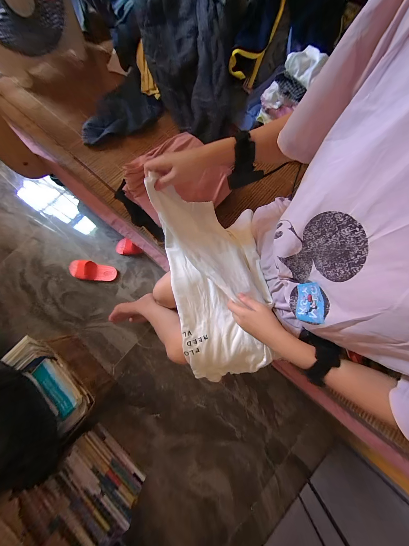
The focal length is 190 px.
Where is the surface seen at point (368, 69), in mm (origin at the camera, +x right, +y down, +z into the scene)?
(165, -205, 194)

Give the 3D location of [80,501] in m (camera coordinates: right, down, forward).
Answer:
(-0.397, 0.727, 0.626)

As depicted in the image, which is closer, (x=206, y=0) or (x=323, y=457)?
(x=206, y=0)

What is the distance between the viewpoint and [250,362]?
456 mm

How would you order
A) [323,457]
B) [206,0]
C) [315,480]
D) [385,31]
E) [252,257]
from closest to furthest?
1. [385,31]
2. [252,257]
3. [206,0]
4. [315,480]
5. [323,457]

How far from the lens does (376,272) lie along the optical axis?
0.185 m

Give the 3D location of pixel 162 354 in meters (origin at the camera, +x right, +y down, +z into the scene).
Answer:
(-0.195, 0.376, 0.905)

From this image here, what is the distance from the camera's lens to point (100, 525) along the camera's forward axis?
60.8 centimetres

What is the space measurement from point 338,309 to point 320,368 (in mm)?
135

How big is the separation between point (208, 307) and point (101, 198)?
1.617 feet

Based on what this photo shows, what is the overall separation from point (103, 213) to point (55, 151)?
0.986 feet

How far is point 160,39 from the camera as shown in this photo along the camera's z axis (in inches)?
24.38

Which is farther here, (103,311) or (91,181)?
(103,311)

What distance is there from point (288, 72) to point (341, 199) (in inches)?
24.40

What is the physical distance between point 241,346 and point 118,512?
766mm

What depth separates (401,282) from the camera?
0.168 m

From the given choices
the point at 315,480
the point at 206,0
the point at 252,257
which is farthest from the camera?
the point at 315,480

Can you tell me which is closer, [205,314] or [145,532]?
[205,314]

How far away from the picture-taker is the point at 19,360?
705mm

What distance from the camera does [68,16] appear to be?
69.2cm

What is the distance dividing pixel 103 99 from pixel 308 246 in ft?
2.743

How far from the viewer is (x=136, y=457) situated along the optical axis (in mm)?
822

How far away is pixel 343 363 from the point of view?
30.4 centimetres
